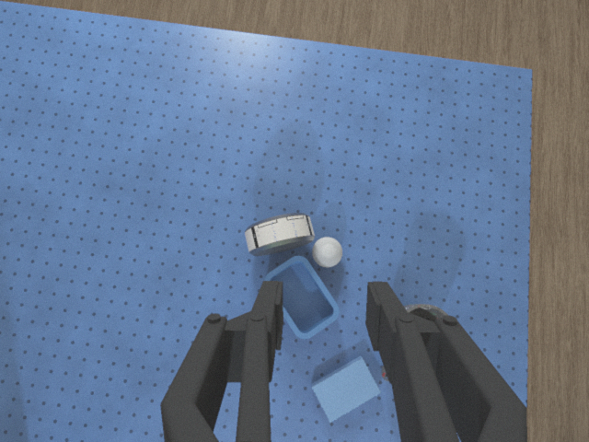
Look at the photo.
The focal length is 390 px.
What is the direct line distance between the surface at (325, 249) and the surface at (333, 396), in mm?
About 183 millimetres
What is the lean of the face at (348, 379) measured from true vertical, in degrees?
About 90 degrees
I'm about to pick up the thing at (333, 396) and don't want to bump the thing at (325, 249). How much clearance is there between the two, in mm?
About 121 millimetres
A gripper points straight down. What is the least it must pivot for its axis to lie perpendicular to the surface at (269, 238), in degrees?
About 19 degrees
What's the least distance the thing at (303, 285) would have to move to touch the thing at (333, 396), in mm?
About 56 millimetres
